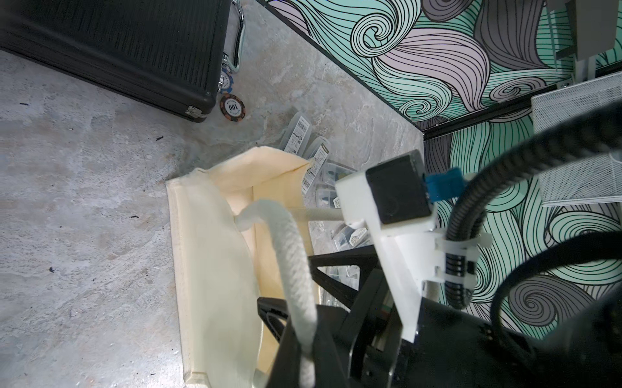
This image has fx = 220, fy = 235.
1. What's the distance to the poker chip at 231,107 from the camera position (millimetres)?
I'd estimate 348 millimetres.
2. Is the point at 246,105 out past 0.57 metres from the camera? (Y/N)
N
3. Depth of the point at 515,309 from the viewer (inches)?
Estimated at 24.9 inches.
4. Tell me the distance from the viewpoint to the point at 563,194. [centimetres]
57.2 centimetres, roughly.
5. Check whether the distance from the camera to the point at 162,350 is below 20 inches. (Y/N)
Y
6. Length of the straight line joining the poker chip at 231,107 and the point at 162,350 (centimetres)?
approx 32.1 centimetres
